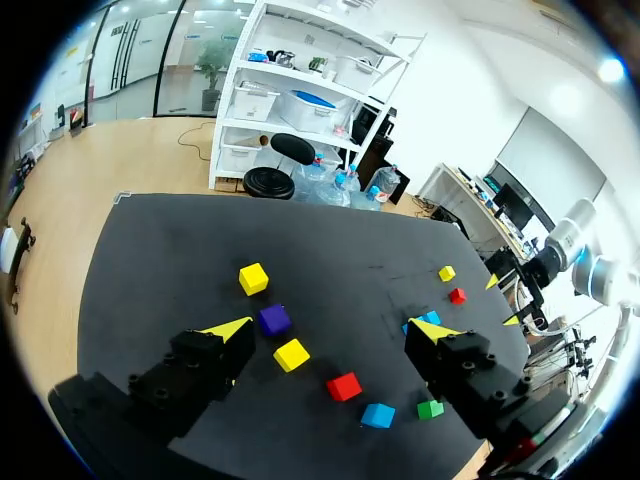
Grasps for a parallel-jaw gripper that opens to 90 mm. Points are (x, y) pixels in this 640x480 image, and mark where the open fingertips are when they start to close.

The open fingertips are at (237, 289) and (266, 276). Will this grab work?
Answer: Yes

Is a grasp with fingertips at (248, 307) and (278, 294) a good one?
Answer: No

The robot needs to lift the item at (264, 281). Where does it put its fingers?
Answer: [[232, 293], [275, 279]]

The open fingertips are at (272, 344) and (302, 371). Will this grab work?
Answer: Yes

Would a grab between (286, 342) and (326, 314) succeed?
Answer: No

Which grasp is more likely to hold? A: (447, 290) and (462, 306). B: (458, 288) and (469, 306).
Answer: A

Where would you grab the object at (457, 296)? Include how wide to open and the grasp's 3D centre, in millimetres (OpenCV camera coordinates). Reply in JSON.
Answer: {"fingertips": [[449, 289], [460, 307]], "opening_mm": 60, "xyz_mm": [324, 140, 463]}

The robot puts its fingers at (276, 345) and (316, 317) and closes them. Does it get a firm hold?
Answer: No

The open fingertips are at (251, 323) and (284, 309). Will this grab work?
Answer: Yes

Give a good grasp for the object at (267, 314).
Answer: [[248, 317], [295, 327]]

